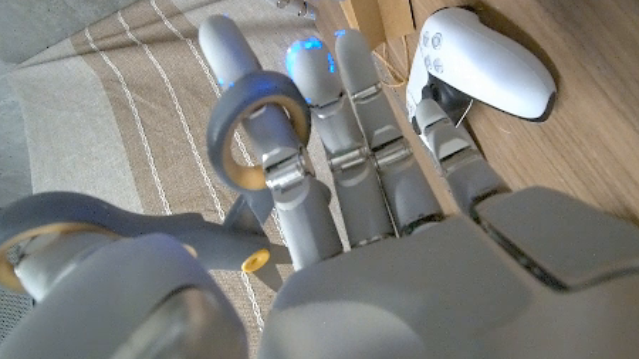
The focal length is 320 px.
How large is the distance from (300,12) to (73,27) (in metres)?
0.939

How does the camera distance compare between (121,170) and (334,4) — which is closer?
(334,4)

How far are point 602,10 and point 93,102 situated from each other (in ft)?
3.455

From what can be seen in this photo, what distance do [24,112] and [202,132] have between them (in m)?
0.522

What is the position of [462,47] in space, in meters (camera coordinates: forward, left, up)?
(0.207, -0.097, 0.083)

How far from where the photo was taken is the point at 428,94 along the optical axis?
247 millimetres

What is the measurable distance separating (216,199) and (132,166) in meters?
0.241

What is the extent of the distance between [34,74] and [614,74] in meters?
1.257

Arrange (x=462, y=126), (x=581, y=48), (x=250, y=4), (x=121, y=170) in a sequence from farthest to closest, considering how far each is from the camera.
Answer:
(x=250, y=4) > (x=121, y=170) > (x=462, y=126) > (x=581, y=48)

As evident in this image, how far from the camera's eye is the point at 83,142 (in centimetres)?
84.1

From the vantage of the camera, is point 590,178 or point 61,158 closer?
point 590,178

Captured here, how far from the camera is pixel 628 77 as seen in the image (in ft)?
0.502

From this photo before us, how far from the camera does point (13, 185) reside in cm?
139.2

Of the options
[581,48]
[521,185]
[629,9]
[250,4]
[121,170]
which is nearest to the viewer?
[629,9]

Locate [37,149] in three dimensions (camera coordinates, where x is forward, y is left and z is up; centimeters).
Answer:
(84.9, 73.5, 7.4)

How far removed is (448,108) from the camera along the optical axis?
0.244 m

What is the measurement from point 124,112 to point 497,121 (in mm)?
901

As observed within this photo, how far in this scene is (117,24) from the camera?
3.079 feet

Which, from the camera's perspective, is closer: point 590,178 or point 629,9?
point 629,9

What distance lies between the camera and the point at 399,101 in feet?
1.580

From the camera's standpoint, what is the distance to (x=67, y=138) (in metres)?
0.850

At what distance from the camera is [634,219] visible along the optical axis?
7.28 inches

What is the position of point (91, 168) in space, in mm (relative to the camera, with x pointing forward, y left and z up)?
(818, 574, 28)
